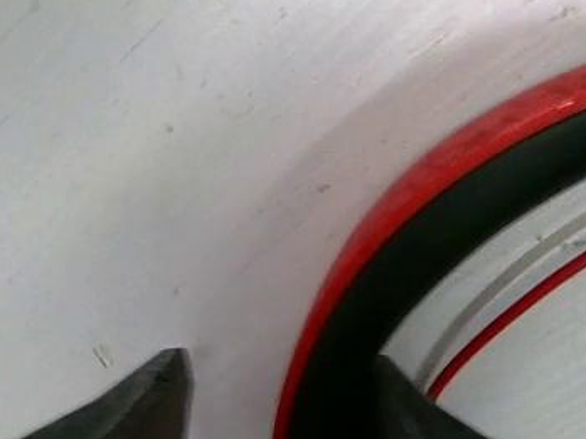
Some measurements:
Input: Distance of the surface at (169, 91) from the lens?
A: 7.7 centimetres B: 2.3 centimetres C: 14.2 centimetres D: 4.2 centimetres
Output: C
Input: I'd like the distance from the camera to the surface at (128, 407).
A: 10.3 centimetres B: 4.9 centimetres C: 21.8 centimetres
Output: A
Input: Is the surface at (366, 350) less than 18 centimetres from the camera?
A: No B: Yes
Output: B
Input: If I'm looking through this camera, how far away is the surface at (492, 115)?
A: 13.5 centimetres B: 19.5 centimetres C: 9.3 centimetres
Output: A
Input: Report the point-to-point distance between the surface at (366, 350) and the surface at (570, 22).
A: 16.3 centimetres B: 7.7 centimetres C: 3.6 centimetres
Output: B
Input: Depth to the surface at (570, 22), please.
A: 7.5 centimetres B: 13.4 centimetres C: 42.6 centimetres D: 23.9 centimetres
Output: B
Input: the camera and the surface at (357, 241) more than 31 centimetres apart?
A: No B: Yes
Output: A
